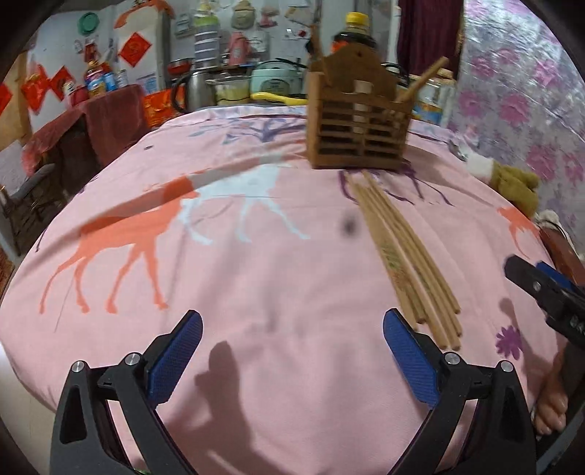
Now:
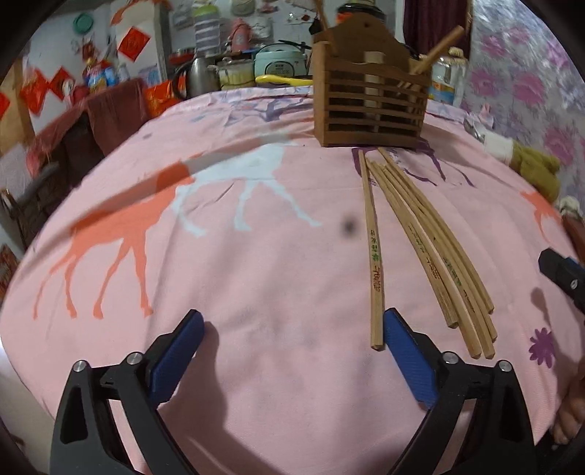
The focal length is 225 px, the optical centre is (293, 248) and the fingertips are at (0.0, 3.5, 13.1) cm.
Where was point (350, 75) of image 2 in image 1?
[341, 104]
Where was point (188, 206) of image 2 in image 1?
[194, 218]
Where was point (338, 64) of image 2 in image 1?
[330, 94]
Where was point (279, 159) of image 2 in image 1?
[274, 179]
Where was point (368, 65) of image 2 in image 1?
[357, 94]
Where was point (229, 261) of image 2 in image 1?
[232, 268]
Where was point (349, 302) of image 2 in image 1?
[338, 306]
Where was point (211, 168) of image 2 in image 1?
[213, 185]
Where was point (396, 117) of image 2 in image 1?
[381, 141]
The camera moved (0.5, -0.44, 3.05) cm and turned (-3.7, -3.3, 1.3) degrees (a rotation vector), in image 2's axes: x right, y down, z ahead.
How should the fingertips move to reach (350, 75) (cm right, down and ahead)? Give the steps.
Match in image 1: (341, 104)
Lens distortion: too large to triangulate
Depth by eye: about 18.9 cm
Right of the camera: about 6.3 cm
Down from the camera: about -19.3 cm
From the fingertips = (right, down, depth) - fingertips = (6.3, -19.3, 18.9) - (0.0, 3.5, 13.1) = (6.3, -22.8, 5.8) cm
If I closed now, would that point be between the fingertips? no
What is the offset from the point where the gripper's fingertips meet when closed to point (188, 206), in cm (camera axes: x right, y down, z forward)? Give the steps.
Match in image 1: (194, 218)
Lens distortion: too large to triangulate
Depth by eye: about 18.2 cm
Right of the camera: about -9.3 cm
Down from the camera: about -3.8 cm
From the fingertips = (right, down, depth) - fingertips = (-9.3, -3.8, 18.2) - (0.0, 3.5, 13.1) = (-9.3, -7.3, 5.1) cm
If I closed now, would that point be between the fingertips? no
